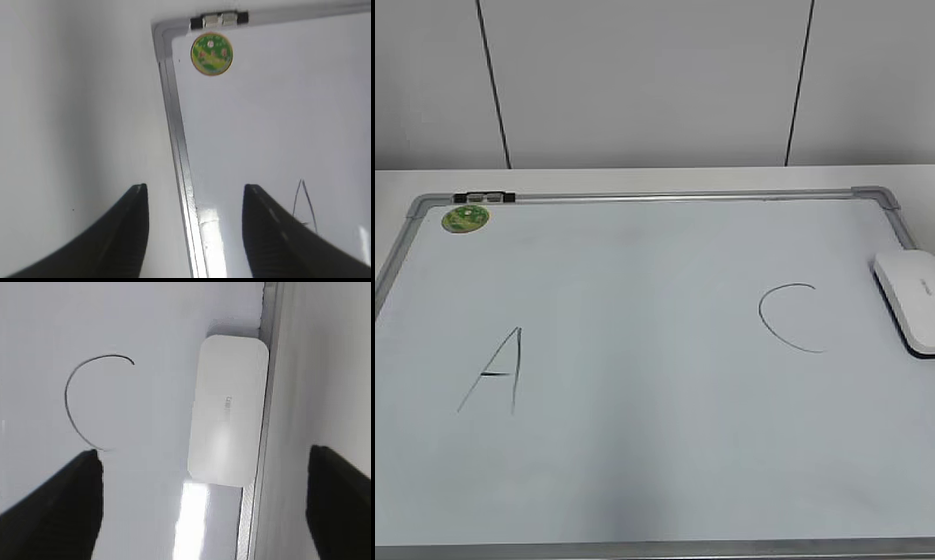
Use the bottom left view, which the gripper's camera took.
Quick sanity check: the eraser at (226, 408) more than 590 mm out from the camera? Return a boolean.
false
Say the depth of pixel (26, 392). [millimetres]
I'd say 386 mm.
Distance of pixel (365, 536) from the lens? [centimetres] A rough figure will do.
Roughly 8 cm.
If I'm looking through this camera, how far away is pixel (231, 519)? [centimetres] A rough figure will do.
Roughly 37 cm.
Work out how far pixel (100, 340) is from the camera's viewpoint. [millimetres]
Around 372 mm.
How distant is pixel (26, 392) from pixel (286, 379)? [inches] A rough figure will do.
Approximately 10 in.
